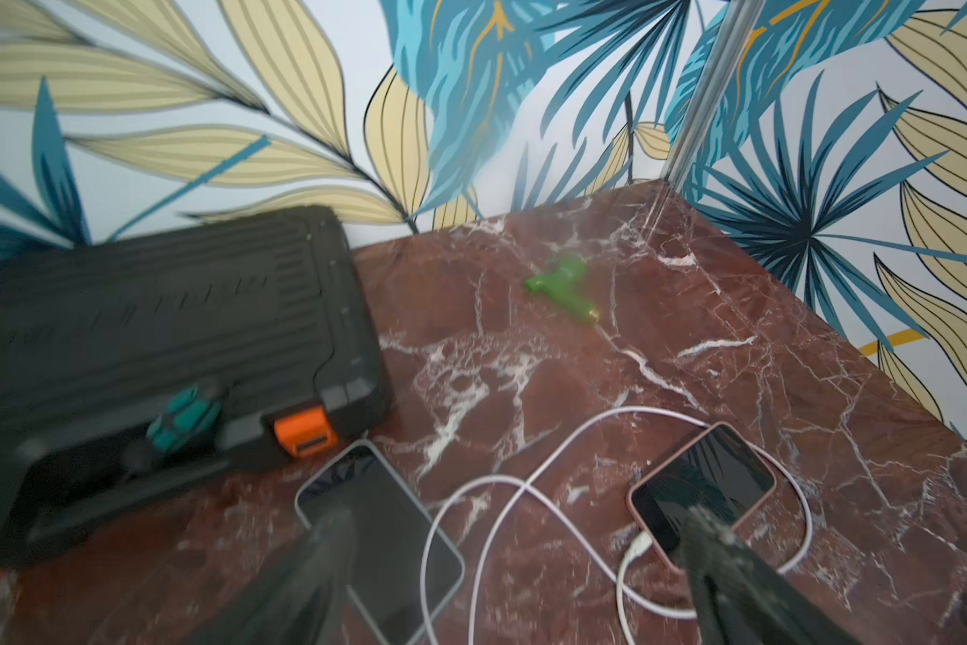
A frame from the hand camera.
[INFO] fingertips to the pink-cased phone at (717, 424) along approach axis: 24 cm
[INFO] required lateral move for the pink-cased phone at (717, 424): right
